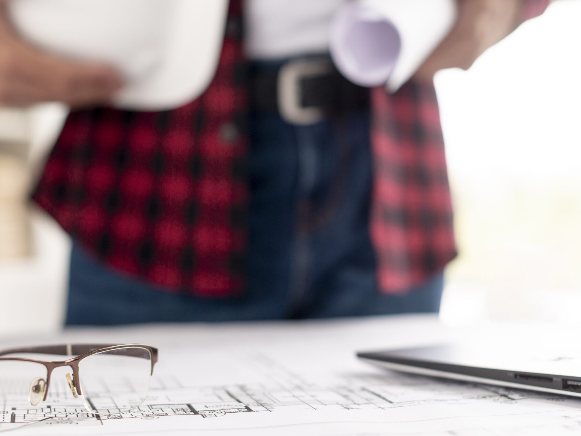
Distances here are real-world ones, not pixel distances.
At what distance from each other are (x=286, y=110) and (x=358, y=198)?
0.14 meters

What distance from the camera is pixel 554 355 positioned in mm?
355

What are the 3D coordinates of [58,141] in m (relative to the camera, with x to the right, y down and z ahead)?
(-0.27, -0.09, 0.70)

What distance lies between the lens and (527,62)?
585 millimetres

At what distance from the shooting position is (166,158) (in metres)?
0.67

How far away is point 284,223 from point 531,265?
833mm

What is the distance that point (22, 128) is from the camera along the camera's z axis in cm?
177

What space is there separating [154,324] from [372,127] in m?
0.33

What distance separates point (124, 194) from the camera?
68 cm

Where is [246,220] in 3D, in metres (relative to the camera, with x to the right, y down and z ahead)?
(-0.05, 0.00, 0.69)

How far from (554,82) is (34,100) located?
1.67ft

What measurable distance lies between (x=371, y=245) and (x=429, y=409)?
448 mm

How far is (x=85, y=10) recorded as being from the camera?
1.67ft

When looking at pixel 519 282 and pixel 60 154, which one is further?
pixel 519 282

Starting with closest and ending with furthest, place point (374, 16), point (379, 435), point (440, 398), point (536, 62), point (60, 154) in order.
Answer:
point (379, 435) < point (440, 398) < point (374, 16) < point (536, 62) < point (60, 154)

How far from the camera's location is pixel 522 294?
1.26m

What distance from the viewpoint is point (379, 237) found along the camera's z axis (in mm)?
692

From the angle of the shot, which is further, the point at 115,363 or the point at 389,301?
the point at 389,301

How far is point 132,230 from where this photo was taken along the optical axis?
2.21 feet

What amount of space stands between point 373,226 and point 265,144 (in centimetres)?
15

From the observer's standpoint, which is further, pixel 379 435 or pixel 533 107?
pixel 533 107

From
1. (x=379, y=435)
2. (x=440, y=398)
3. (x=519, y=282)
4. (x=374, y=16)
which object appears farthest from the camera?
(x=519, y=282)

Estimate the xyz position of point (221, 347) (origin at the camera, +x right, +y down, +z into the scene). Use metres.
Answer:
(-0.05, 0.10, 0.49)
